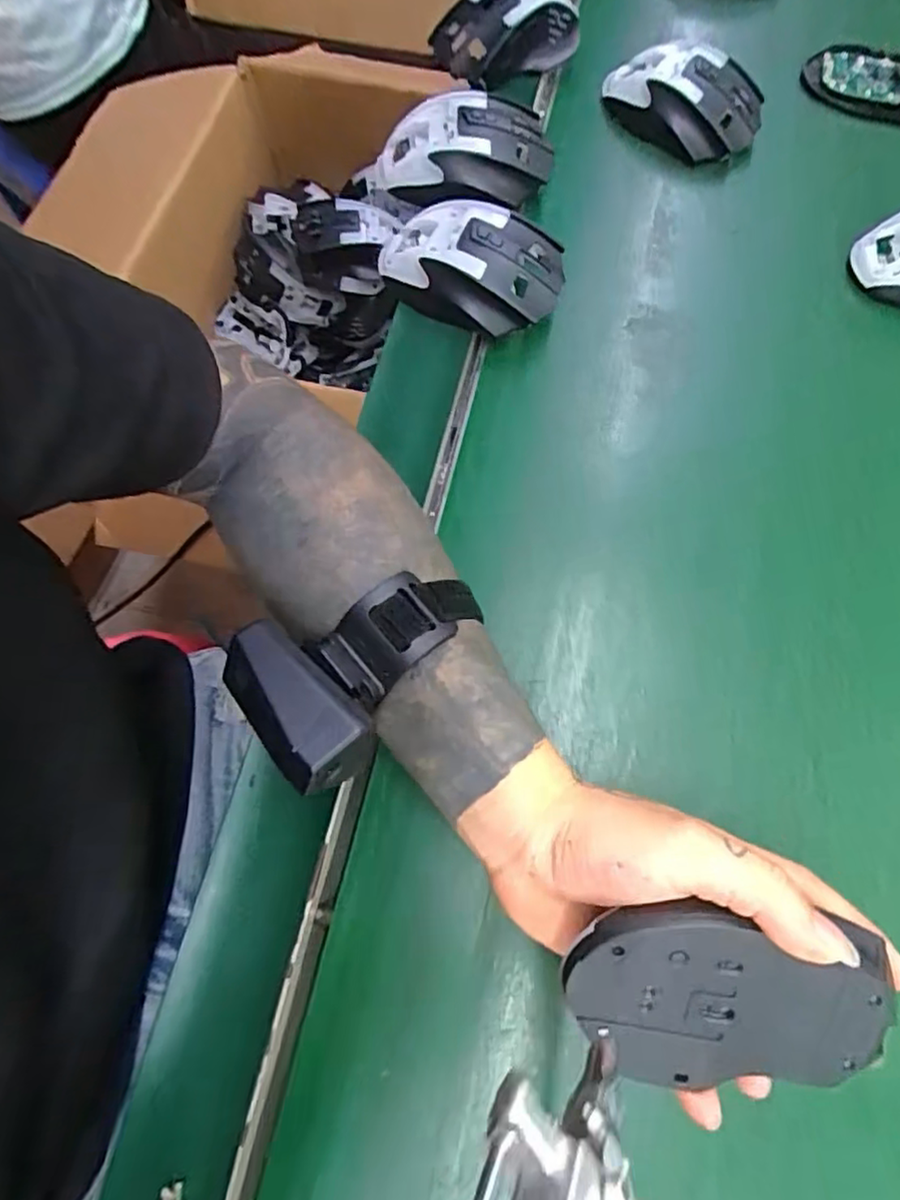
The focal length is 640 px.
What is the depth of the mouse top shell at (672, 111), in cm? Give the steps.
Opposite edges: (601, 98), (763, 98)
Physical span ≈ 11.7 cm
Apparent span = 763 − 601 = 162 px
Distance = focal length × physical span / apparent span = 640 × 11.7 / 162 = 46.2 cm
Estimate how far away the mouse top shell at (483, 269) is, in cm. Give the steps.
Opposite edges: (378, 269), (564, 269)
Physical span ≈ 11.5 cm
Apparent span = 564 − 378 = 186 px
Distance = focal length × physical span / apparent span = 640 × 11.5 / 186 = 39.6 cm
